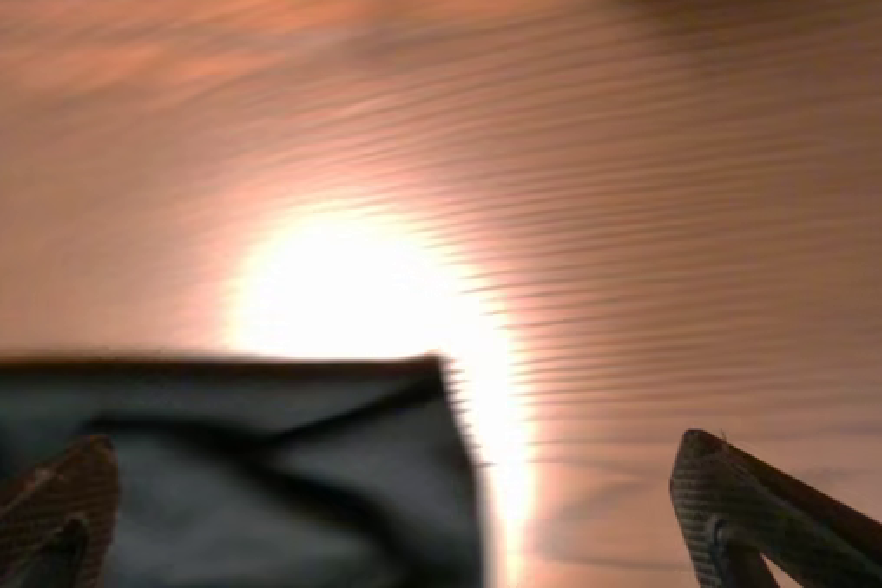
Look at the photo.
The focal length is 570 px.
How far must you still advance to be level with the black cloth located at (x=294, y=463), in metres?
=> 0.114 metres
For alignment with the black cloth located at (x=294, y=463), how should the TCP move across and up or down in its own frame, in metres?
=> 0.042 metres to the left; 0.104 metres down
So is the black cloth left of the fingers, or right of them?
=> Left
